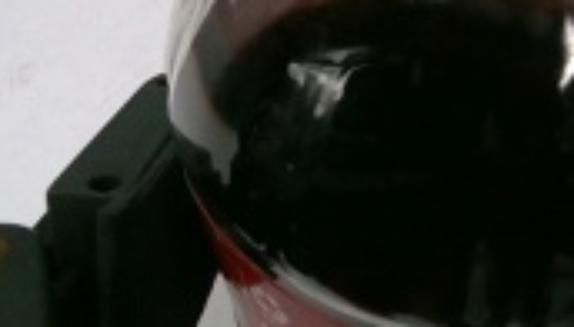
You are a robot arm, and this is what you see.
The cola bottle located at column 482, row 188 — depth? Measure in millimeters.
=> Around 64 millimeters
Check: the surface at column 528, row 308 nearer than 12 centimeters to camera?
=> Yes
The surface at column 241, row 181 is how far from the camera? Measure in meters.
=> Around 0.074 meters
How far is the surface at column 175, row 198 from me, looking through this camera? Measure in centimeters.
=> Around 8.9 centimeters
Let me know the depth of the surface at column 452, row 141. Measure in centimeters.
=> Around 6.4 centimeters
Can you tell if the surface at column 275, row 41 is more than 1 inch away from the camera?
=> Yes
